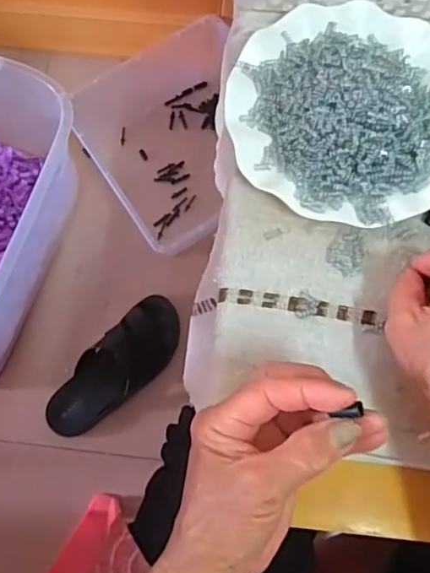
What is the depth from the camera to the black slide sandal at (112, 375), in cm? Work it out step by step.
Edges: (50, 429), (177, 311)
Physical span across the view ≈ 26.9 cm
Span in pixels = √((177 − 50)² + (429 − 311)²) = 173 px
Focal length ≈ 560 px
Distance = focal length × physical span ÷ span in pixels = 560 × 26.9 ÷ 173 = 87.1 cm
